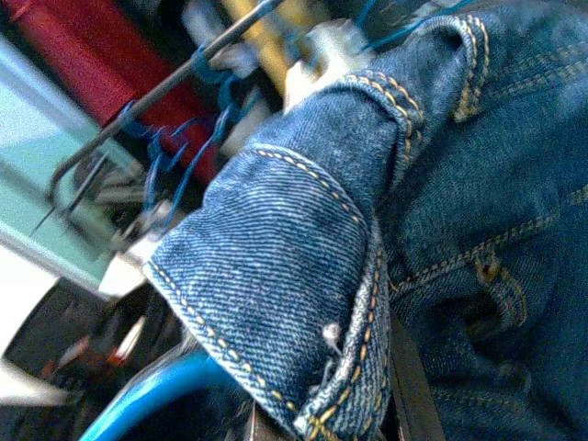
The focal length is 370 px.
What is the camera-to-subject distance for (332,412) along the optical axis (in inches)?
2.49

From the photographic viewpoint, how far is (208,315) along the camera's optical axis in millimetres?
64

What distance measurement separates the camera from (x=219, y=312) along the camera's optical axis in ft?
0.210

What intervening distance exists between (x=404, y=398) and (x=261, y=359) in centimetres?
2.6

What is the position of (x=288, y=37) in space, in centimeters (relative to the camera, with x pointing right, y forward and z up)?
(-0.9, 58.4, 27.9)

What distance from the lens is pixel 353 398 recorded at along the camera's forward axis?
0.209 ft

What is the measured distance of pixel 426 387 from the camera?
0.066 meters

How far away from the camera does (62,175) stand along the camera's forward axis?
75.7 cm

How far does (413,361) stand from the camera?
0.068 meters

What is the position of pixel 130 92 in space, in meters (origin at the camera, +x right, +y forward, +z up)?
(-0.333, 0.757, 0.250)

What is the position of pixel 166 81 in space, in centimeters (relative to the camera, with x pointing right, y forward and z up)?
(-20.7, 60.6, 21.8)

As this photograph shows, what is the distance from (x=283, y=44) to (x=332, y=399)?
1.980 feet

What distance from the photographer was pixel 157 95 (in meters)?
0.627

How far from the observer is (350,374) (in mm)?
63
